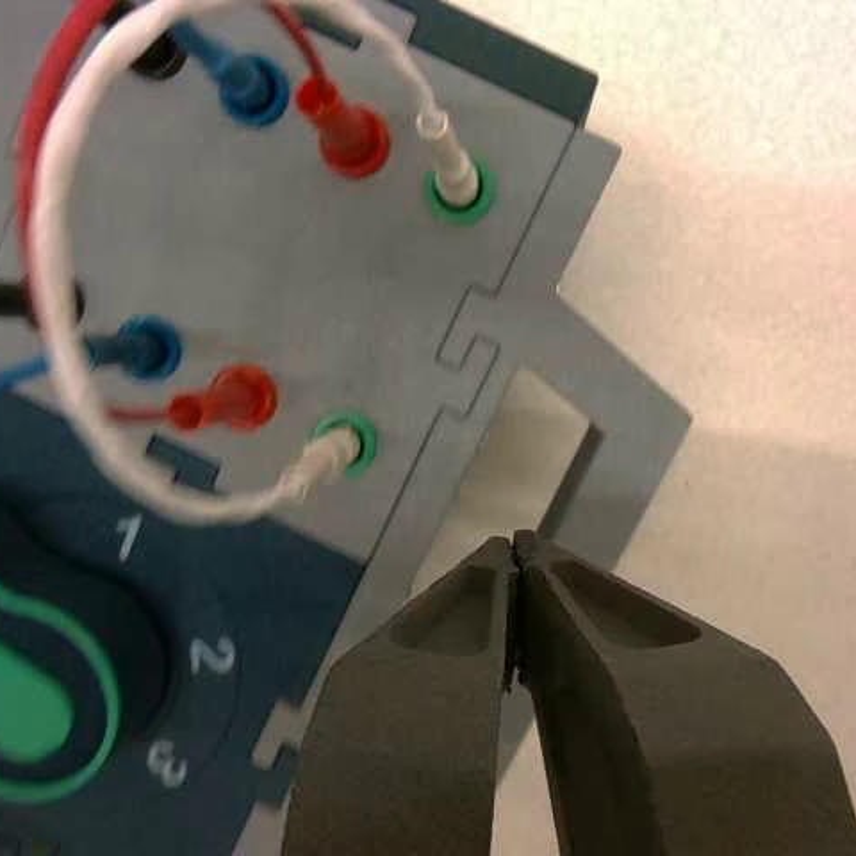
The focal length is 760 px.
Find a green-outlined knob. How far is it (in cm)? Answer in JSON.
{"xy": [41, 676], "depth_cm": 15.2}
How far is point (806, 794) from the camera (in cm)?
7.0
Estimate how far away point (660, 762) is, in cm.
7.0
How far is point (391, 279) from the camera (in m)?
0.16
